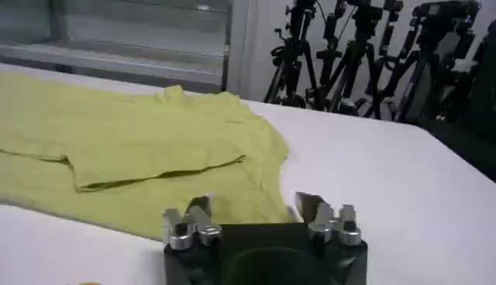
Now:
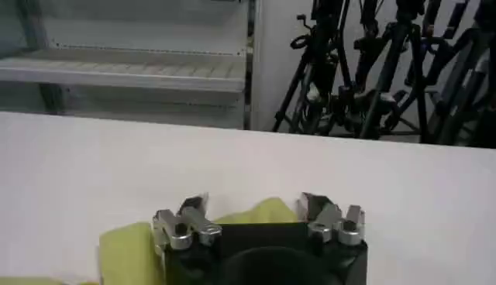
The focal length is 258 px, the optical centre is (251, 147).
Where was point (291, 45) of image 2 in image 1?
[271, 53]
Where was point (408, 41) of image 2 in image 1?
[365, 57]
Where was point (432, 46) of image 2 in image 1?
[389, 63]
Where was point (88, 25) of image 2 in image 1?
[103, 22]
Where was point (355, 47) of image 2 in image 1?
[317, 57]
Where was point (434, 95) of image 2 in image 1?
[390, 105]
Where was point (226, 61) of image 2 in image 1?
[214, 61]
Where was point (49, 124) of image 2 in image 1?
[74, 78]
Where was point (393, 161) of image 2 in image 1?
[290, 115]
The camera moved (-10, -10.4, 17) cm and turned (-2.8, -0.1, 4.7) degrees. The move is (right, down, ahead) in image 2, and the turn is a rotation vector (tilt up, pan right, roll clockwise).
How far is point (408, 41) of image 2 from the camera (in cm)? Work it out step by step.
Same point in image 1: (365, 57)
Lens distortion: small
Corrected for the turn = (365, 57) rotated by (2.8, 0.1, -4.7) degrees = (359, 33)
Parallax in x = 359 − 408 = -49 px
Pixels from centre = 359 − 251 = 108 px
Depth = (focal length × move right − pixels from centre × move ahead) ÷ parallax = (258 × (-10) − 108 × 17) ÷ (-49) = (-2580 − 1836) ÷ (-49) = -4416 ÷ (-49) = 90.1 cm
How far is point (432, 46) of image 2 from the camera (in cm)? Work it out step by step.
Same point in image 1: (389, 63)
Lens distortion: small
Corrected for the turn = (389, 63) rotated by (2.8, 0.1, -4.7) degrees = (384, 37)
Parallax in x = 384 − 432 = -48 px
Pixels from centre = 384 − 251 = 133 px
Depth = (focal length × move right − pixels from centre × move ahead) ÷ parallax = (258 × (-10) − 133 × 17) ÷ (-48) = (-2580 − 2261) ÷ (-48) = -4841 ÷ (-48) = 100.9 cm
